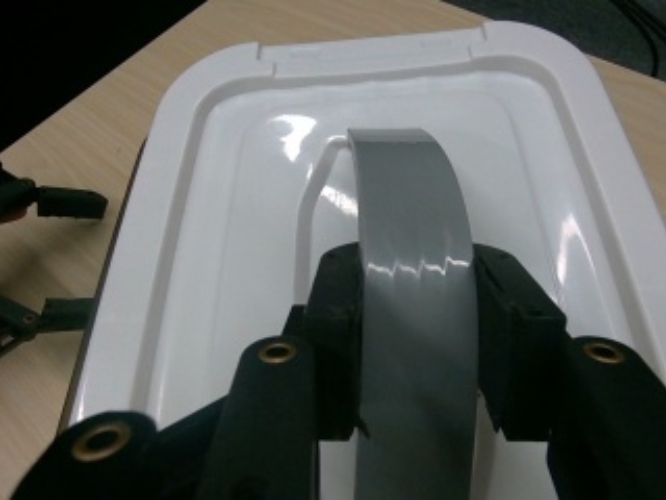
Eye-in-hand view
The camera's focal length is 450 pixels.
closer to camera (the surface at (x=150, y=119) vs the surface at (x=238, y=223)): surface at (x=238, y=223)
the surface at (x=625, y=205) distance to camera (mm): 115
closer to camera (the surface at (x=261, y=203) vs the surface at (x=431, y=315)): surface at (x=431, y=315)
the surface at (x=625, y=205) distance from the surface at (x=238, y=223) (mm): 117
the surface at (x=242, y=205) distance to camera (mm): 159
